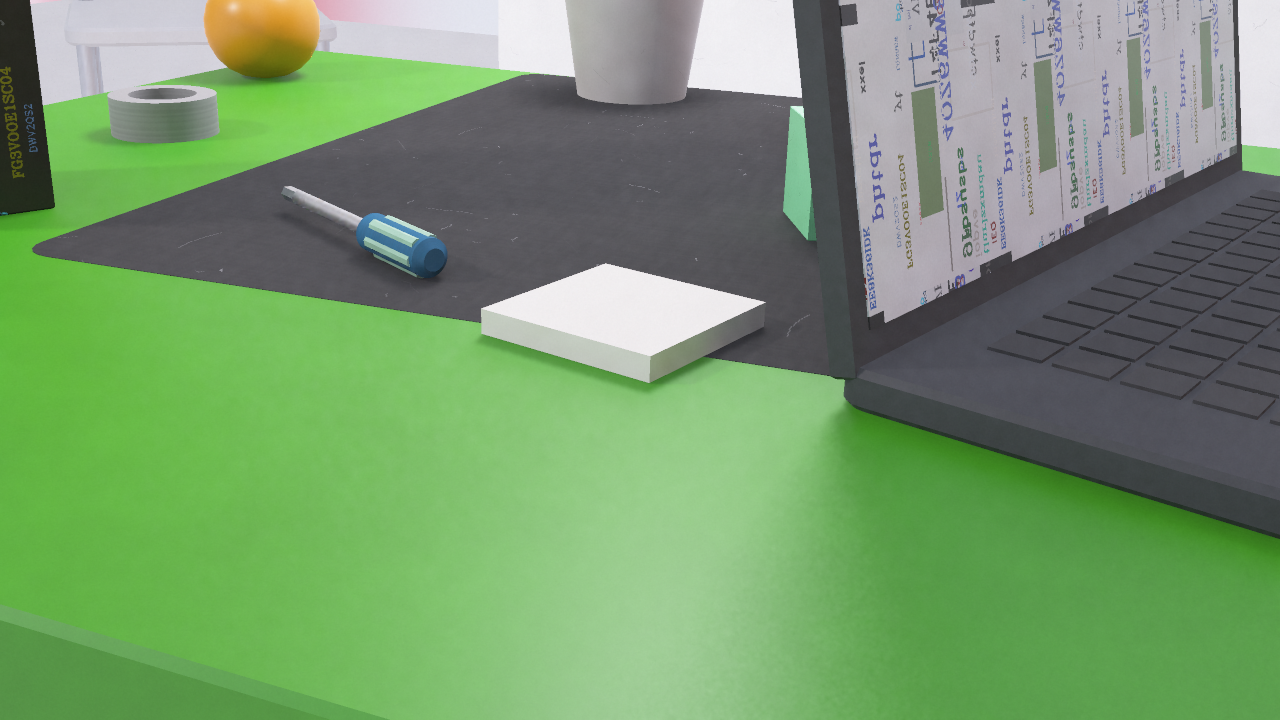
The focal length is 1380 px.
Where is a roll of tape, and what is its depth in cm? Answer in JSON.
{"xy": [163, 117], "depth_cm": 65.0}
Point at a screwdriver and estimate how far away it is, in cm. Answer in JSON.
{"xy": [382, 236], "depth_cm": 47.7}
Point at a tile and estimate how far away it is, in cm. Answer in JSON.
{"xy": [624, 321], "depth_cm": 41.0}
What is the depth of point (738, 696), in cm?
24.7
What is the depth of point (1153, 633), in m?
0.271
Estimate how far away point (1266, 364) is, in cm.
38.0
